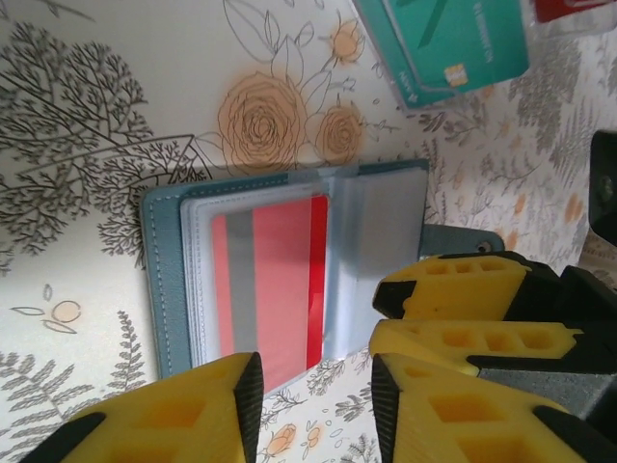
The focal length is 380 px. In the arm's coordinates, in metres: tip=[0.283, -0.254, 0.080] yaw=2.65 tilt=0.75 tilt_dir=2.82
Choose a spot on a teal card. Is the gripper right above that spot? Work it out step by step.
Teal card: pixel (444, 48)
Where the gripper would land: (211, 293)
Offset right in the picture ≈ 0.112 m
Offset up in the picture ≈ 0.085 m
Picture right, in the arm's axes = (cos(yaw), sin(yaw)) = (cos(2.65), sin(2.65)) = (-0.882, 0.472)
Picture up, in the arm's axes = (-sin(yaw), cos(yaw)) = (-0.472, -0.882)
Move = offset right · picture right + offset up · picture up = 0.112 · (-0.882, 0.472) + 0.085 · (-0.472, -0.882) = (-0.139, -0.022) m
Goal = tip + move = (0.283, -0.254) + (-0.139, -0.022) = (0.144, -0.276) m
Distance to move = √((-0.139)² + (-0.022)²) = 0.141 m
Lined up (within 0.02 m)? 0.141 ≥ 0.02, so no
